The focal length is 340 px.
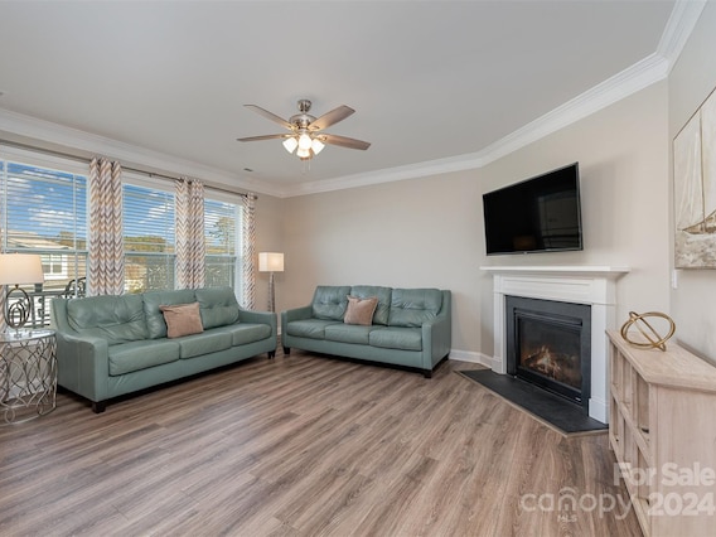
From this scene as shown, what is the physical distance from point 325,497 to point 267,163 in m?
4.15

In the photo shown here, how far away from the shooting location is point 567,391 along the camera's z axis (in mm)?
3269

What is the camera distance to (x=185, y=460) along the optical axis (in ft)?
7.27

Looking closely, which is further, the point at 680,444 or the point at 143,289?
the point at 143,289

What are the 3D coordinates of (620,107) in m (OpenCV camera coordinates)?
(2.12, -1.30, 2.90)

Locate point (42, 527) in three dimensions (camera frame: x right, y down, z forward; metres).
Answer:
(-1.55, 1.27, 1.60)

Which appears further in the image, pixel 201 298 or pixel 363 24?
pixel 201 298

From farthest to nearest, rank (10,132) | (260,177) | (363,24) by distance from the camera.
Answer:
1. (260,177)
2. (10,132)
3. (363,24)

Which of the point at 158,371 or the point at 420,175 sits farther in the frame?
the point at 420,175

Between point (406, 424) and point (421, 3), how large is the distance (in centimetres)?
289

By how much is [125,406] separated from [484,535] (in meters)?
3.06

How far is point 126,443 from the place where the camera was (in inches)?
94.6

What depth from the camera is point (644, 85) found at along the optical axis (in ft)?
8.91

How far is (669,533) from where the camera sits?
57.2 inches

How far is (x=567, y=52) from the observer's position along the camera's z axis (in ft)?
7.99

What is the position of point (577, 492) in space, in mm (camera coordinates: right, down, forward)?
(1233, 1261, 2003)

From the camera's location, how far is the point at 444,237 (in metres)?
4.84

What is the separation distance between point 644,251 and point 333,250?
4.06m

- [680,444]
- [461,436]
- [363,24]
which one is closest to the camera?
[680,444]

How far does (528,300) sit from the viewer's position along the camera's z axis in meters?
3.73

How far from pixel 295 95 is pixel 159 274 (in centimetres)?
310

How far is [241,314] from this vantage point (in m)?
4.87

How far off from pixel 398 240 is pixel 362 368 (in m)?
1.98
